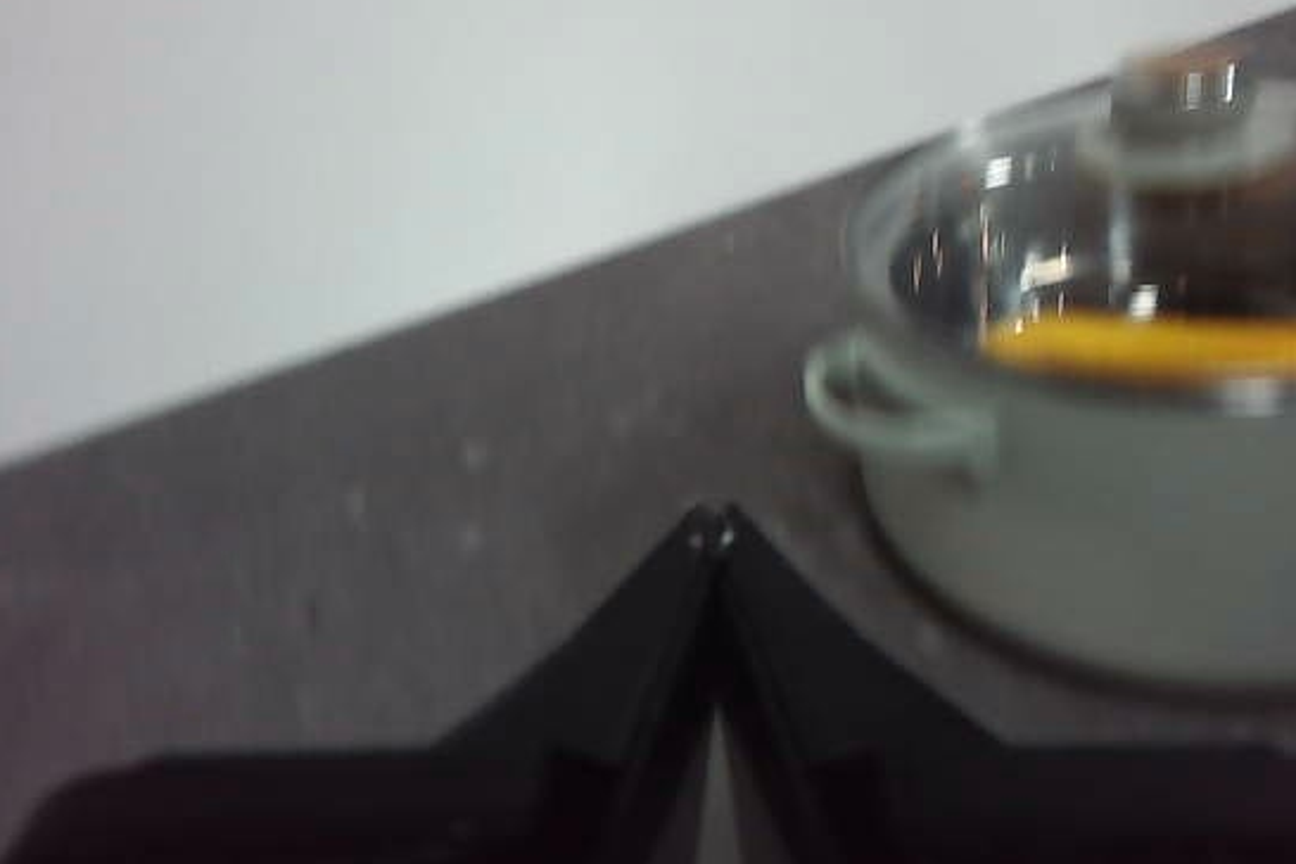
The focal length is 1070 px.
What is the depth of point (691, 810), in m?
0.122
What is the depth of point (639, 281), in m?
0.750
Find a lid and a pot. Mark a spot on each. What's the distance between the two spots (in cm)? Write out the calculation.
Lid: pixel (1294, 274), depth: about 45.5 cm
Pot: pixel (1135, 388), depth: about 30.4 cm
Difference across the image: about 13.1 cm
Depth difference = 45.5 - 30.4 = 15.1 cm
Straight-line distance = sqrt(difference across the image^2 + depth difference^2) = sqrt(13.1^2 + 15.1^2) = 20.0 cm
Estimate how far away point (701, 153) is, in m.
0.801
